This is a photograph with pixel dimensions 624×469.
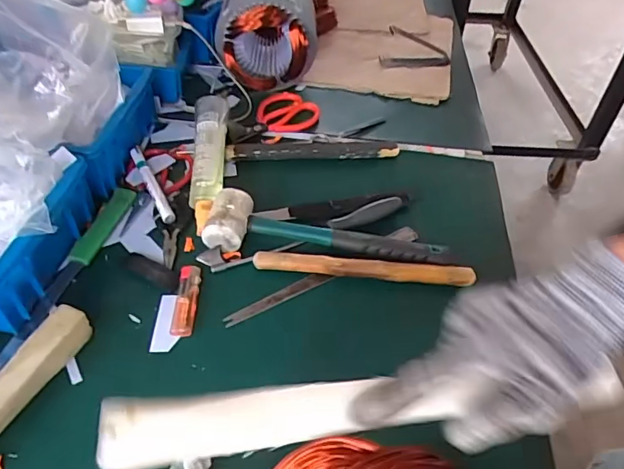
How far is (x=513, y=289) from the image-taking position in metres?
0.316

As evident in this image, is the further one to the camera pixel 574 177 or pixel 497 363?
pixel 574 177

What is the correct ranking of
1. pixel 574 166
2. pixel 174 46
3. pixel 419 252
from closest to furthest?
pixel 419 252 < pixel 174 46 < pixel 574 166

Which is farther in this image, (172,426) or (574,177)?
(574,177)

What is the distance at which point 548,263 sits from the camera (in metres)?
1.691

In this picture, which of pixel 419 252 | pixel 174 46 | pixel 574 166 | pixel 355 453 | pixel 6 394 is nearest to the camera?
pixel 355 453

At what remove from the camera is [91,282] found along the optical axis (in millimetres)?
559

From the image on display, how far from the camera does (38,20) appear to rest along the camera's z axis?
1.879 ft

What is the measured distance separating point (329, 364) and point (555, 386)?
302 mm

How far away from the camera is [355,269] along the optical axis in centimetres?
56.5

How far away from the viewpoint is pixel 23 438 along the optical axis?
436mm

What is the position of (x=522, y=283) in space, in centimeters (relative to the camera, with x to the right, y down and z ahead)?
(13.3, 3.1, 31.9)

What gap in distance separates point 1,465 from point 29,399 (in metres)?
0.054

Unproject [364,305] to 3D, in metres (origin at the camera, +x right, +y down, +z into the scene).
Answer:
(0.059, 0.079, 0.564)

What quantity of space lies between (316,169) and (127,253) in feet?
0.932

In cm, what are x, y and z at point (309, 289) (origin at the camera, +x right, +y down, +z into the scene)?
(-0.3, 6.1, 55.8)

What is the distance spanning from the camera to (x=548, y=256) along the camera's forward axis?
1689 mm

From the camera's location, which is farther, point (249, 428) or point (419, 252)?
point (419, 252)

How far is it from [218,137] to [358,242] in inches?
9.69

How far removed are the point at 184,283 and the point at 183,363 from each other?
88 millimetres

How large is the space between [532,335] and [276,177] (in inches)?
18.84

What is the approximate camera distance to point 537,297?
306 millimetres

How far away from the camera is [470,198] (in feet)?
2.522
